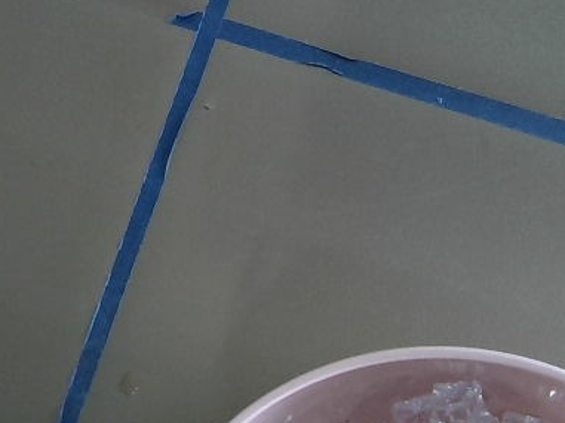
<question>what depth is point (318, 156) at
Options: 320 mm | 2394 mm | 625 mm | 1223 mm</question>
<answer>320 mm</answer>
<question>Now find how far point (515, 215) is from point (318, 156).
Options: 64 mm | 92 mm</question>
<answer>92 mm</answer>
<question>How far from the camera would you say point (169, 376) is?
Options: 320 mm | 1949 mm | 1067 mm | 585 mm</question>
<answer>320 mm</answer>
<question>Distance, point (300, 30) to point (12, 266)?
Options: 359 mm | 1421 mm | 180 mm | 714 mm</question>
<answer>180 mm</answer>
